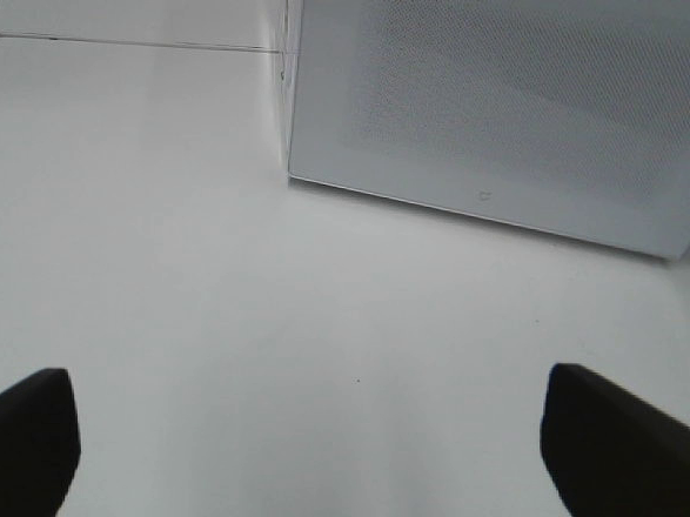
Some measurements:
- the microwave at (534, 114) vertical displacement from fingertip boresight, wrist camera (mm): up 16
- the microwave at (534, 114) lateral position vs fingertips (mm): right 172
- forward gap from fingertips along the approach axis to the microwave at (534, 114) (mm): 344
